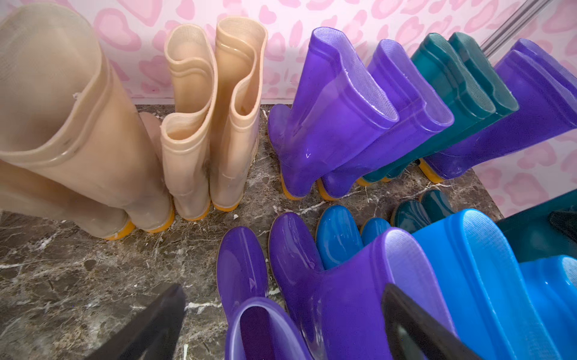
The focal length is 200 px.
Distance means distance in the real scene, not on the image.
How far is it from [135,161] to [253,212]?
23.9 centimetres

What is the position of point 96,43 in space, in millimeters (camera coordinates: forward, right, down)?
(171, -157, -108)

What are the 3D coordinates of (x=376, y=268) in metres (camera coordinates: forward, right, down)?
(0.149, 0.070, 0.062)

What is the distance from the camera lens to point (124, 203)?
0.767ft

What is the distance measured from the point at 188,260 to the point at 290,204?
0.219 m

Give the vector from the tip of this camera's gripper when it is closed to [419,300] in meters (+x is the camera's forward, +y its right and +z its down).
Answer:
(0.049, 0.099, 0.031)

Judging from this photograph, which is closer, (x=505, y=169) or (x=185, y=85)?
(x=185, y=85)

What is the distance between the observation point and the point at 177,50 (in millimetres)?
200

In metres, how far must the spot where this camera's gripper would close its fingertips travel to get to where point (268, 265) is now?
0.305

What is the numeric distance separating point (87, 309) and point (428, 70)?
63.9 centimetres

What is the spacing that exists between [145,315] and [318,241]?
1.157ft

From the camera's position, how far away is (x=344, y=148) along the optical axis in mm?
277

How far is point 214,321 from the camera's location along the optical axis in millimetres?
328

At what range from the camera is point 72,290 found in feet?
1.004

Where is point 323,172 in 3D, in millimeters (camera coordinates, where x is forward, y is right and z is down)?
(342, 70, -12)

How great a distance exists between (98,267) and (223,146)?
0.982 ft

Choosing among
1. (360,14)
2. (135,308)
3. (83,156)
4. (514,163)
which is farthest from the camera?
(514,163)

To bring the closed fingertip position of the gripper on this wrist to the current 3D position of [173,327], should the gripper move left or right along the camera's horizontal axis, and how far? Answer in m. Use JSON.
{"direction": "left", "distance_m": 0.046}

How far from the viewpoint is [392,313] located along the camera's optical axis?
8.5cm

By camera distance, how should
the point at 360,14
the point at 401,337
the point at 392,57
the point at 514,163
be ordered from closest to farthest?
the point at 401,337, the point at 392,57, the point at 360,14, the point at 514,163

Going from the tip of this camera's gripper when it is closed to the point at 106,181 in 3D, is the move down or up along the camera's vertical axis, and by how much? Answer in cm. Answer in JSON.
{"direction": "up", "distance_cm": 4.8}

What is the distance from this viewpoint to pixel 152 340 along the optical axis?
0.072m

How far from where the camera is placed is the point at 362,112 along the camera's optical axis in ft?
0.737

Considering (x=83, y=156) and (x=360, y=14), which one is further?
(x=360, y=14)

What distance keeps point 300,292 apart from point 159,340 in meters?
0.267

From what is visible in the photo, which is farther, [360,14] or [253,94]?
[360,14]

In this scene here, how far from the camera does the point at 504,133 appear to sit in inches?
16.54
